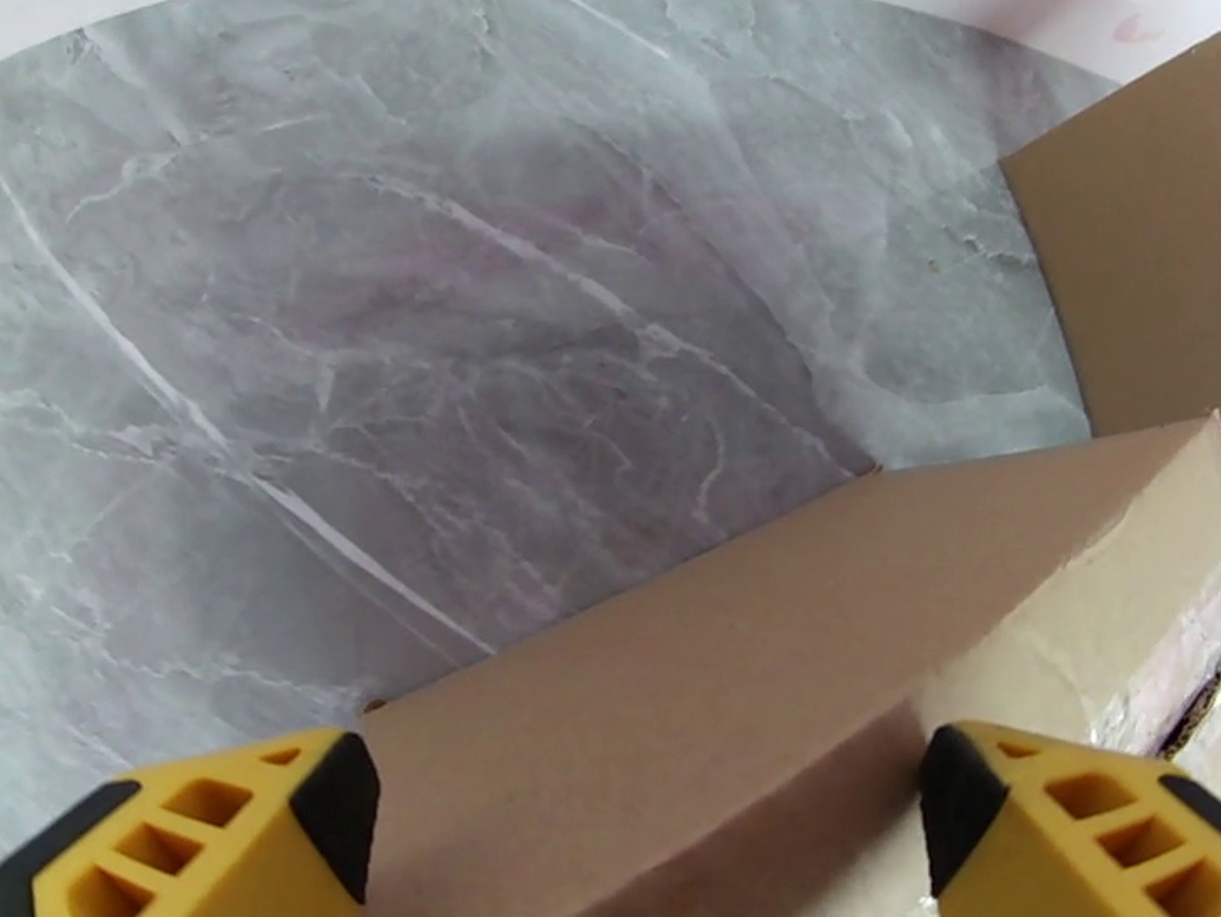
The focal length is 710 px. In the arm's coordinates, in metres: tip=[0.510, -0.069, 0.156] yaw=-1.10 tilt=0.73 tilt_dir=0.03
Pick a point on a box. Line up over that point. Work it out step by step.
Box: at (703, 745)
Where the gripper would land: (499, 634)
Gap right in the image ~ 0.012 m
Gap up in the image ~ -0.001 m
Image right, in the arm's axes = (cos(yaw), sin(yaw)) = (cos(-1.10), sin(-1.10)) = (0.454, -0.891)
Image up, in the arm's axes = (-sin(yaw), cos(yaw)) = (0.891, 0.454)
Move = gap right * image right + gap up * image up = 0.012 * (0.454, -0.891) + (-0.001) * (0.891, 0.454) = (0.005, -0.011) m
Target = tip + move = (0.510, -0.069) + (0.005, -0.011) = (0.515, -0.080) m
Distance to move = sqrt(0.005**2 + (-0.011)**2) = 0.012 m
Already lined up (within 0.02 m)? 0.012 < 0.02, so yes
